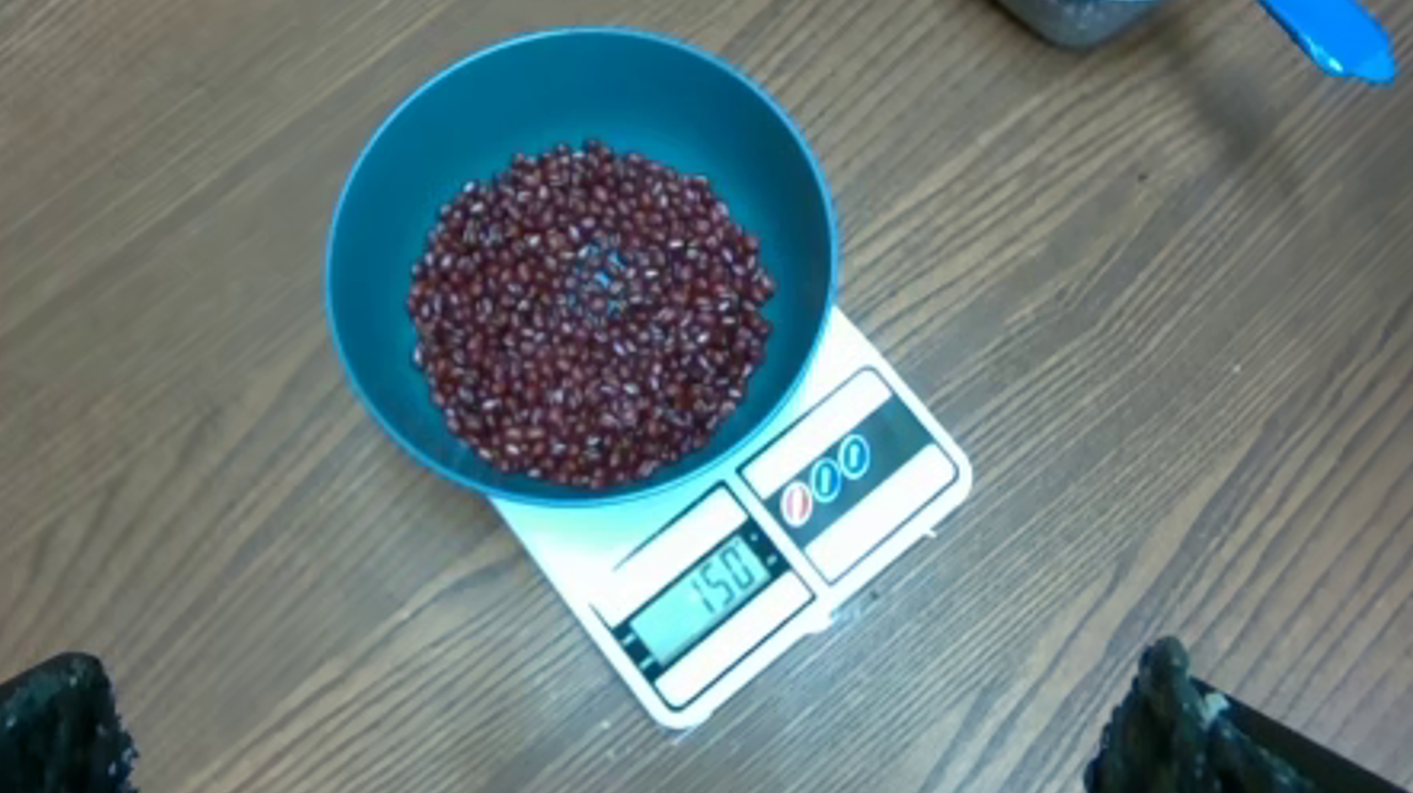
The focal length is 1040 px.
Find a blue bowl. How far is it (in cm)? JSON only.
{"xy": [621, 87], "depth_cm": 38.5}
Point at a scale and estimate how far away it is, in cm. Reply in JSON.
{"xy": [708, 570], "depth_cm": 38.7}
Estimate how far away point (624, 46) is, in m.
0.365
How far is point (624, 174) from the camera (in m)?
0.405
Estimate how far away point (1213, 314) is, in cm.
42.4
